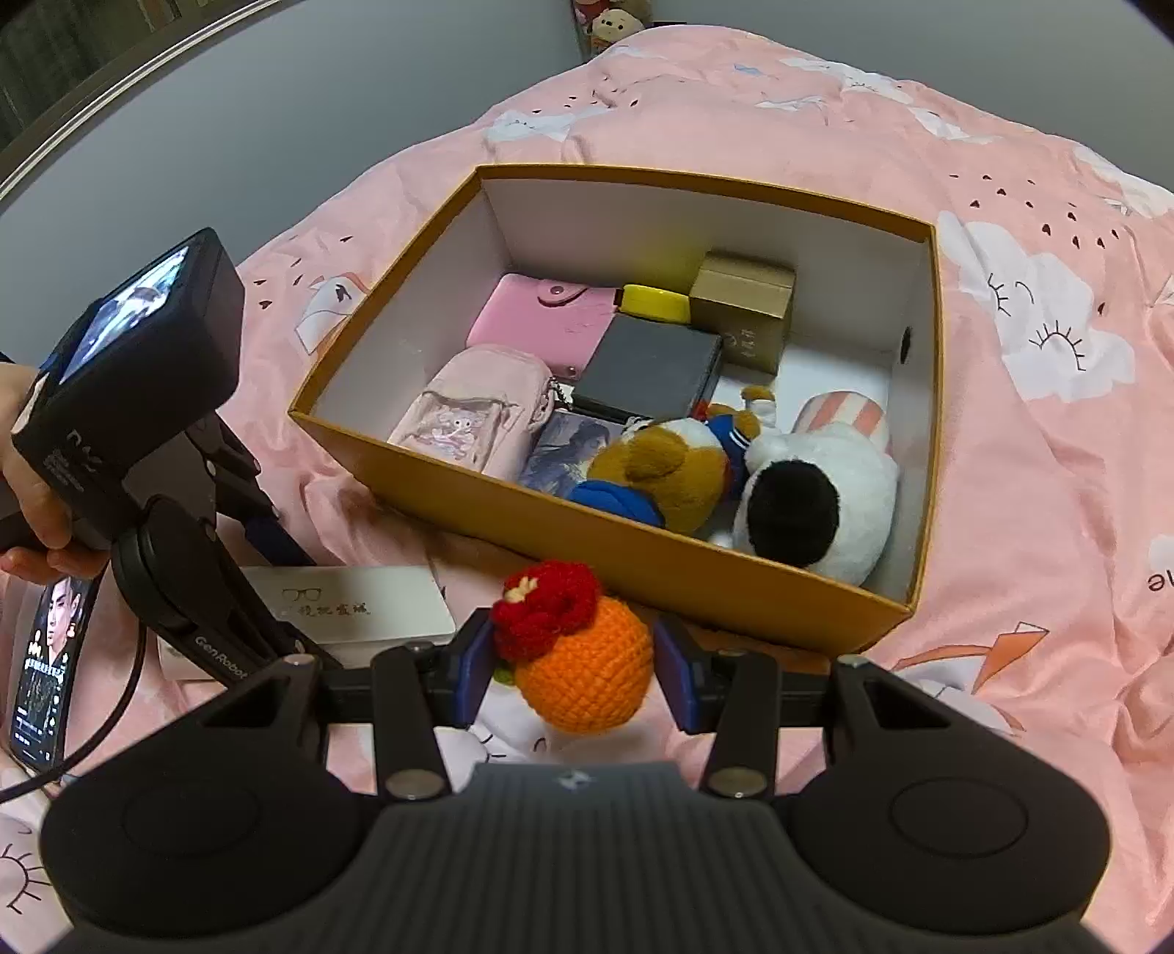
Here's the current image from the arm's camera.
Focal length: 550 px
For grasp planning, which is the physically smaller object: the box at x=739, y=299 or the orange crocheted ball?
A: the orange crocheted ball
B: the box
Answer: A
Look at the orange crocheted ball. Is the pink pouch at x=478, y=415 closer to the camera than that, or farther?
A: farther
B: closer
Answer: A
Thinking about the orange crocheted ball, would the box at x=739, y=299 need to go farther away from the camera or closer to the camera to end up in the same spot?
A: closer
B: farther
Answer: A
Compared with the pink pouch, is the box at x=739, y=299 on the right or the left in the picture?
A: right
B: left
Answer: A
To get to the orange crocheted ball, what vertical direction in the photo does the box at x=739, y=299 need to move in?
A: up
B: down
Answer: B
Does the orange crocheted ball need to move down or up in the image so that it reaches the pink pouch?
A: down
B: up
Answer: B
